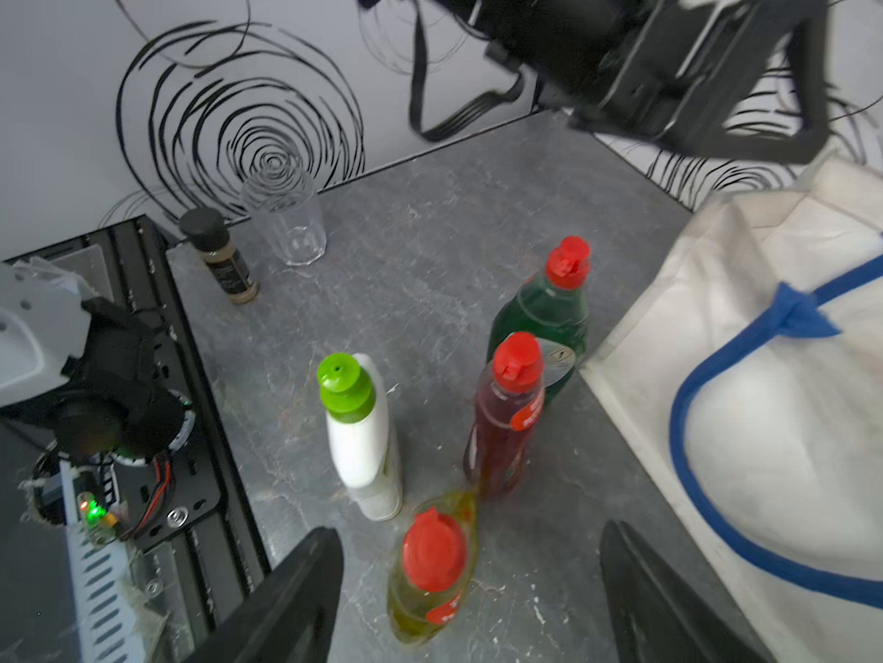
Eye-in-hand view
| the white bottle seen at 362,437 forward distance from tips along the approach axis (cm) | 11 |
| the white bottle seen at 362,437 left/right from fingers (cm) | left by 7 |
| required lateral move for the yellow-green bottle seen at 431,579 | left |
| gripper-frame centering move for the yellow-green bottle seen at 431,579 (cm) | left by 2 / down by 7 |
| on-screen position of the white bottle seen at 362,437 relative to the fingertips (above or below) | above |
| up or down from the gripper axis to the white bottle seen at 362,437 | down |
